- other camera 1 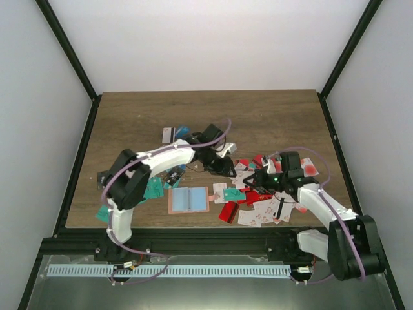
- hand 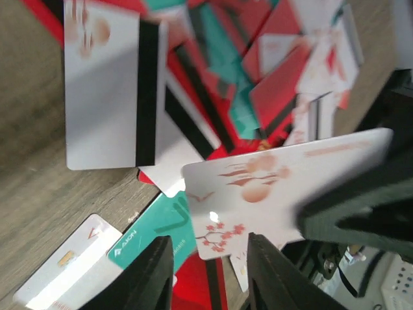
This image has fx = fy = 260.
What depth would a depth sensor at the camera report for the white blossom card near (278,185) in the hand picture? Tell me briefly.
Approximately 10.5 cm.
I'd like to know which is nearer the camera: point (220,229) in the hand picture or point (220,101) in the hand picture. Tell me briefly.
Should be point (220,229) in the hand picture.
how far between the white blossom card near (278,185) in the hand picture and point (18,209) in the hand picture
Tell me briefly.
About 12.3 cm.
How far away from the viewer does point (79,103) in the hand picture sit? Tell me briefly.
13.3 cm from the camera.
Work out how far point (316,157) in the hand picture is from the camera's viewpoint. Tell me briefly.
The depth is 10.1 cm.
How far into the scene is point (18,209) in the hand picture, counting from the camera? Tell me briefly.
I'd estimate 12.3 cm.
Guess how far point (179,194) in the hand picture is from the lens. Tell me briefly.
Close to 17.8 cm.
